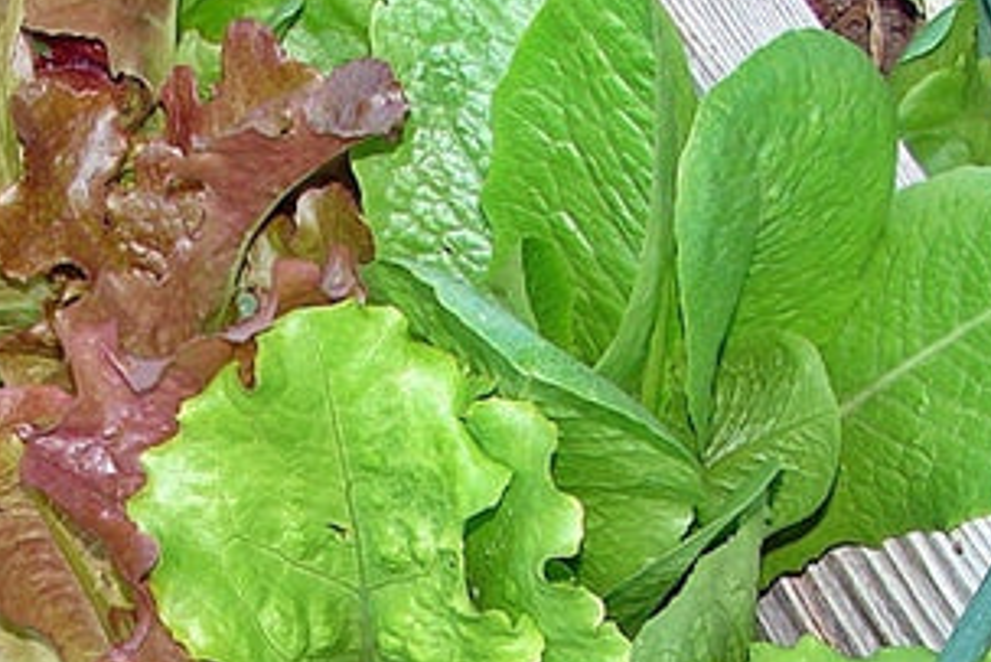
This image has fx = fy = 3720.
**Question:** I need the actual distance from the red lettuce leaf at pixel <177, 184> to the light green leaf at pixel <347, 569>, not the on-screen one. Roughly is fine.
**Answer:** 13 cm

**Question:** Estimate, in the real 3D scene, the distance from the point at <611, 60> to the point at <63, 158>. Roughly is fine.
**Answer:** 16 cm

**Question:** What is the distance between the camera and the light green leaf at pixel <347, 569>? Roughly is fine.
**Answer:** 101 cm

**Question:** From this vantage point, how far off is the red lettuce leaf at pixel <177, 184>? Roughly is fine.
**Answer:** 105 cm

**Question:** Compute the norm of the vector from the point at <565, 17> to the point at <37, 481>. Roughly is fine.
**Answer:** 19 cm

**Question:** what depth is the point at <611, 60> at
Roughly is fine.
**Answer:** 101 cm

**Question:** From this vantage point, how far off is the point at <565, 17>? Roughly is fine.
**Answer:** 101 cm

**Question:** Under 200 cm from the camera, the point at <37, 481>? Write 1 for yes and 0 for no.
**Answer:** 1

